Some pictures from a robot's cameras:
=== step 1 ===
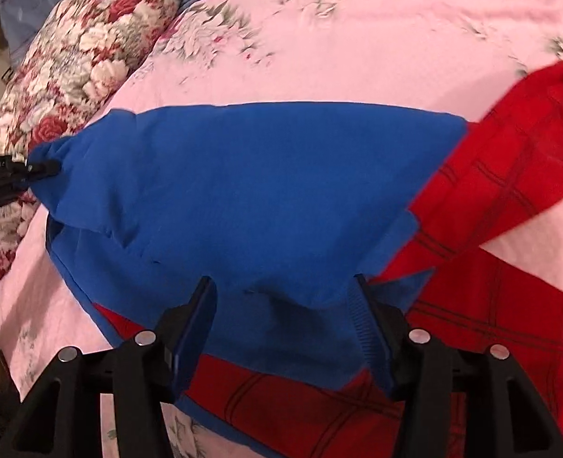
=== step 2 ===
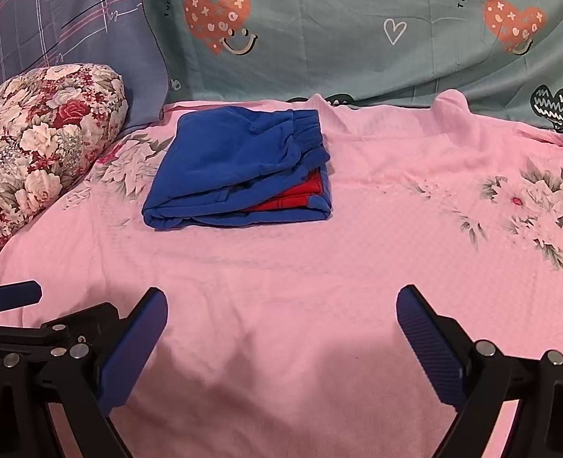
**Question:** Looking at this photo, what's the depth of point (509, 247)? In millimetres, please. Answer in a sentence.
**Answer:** From where the picture was taken, point (509, 247) is about 221 mm away.

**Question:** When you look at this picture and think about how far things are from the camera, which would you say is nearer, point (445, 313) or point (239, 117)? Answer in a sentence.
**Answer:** Of point (445, 313) and point (239, 117), the shallower in depth is point (445, 313).

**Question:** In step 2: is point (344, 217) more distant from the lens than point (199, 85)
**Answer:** nope

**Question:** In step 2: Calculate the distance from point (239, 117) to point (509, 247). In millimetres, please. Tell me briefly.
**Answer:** Point (239, 117) and point (509, 247) are 344 mm apart.

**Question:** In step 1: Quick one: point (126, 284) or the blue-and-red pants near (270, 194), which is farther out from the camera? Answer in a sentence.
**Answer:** Checking the blue-and-red pants near (270, 194) against point (126, 284), the farther from the camera turns out to be point (126, 284).

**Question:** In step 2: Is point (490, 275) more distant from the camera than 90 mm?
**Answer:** yep

